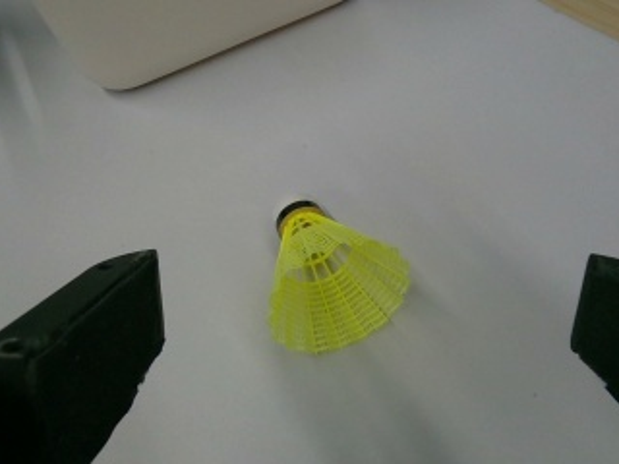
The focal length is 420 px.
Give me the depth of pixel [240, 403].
7.5 inches.
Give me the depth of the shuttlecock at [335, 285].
8.4 inches.
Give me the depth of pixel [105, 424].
2.8 inches.
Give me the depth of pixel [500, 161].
9.8 inches.
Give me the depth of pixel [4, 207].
10.8 inches.
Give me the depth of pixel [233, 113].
11.8 inches.
